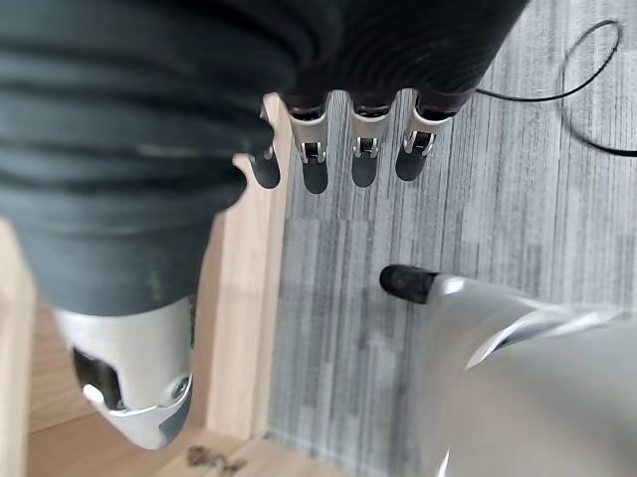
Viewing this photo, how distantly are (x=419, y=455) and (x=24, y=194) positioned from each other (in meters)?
0.701

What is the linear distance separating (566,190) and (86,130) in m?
0.704

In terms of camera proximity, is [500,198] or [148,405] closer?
[148,405]

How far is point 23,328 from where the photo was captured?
0.249 m

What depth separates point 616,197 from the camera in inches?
20.44

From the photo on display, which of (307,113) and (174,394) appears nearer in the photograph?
(174,394)

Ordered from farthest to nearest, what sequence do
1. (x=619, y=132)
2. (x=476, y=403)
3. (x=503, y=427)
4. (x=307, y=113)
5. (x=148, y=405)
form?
(x=619, y=132) → (x=476, y=403) → (x=503, y=427) → (x=307, y=113) → (x=148, y=405)

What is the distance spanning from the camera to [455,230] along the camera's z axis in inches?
23.45

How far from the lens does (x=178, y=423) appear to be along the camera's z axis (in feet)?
0.283

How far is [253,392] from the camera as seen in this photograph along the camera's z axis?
2.074ft

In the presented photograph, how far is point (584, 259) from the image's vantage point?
526 millimetres

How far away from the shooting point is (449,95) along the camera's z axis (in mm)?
95

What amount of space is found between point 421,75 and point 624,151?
0.688 metres

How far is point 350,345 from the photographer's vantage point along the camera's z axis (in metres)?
0.640

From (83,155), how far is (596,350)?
23.9 centimetres

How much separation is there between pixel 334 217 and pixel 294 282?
6.72 inches

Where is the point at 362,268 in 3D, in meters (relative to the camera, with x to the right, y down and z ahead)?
(0.121, 0.034, 0.647)

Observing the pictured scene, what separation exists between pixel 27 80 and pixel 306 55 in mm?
45

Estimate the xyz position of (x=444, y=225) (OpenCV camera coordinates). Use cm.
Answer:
(26.9, -5.3, 60.3)

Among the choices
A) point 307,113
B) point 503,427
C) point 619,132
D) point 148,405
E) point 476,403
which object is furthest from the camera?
point 619,132

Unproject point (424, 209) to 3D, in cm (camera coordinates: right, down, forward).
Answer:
(23.7, -8.5, 61.8)

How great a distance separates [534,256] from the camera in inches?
21.64

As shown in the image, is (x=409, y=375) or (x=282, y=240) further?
(x=282, y=240)
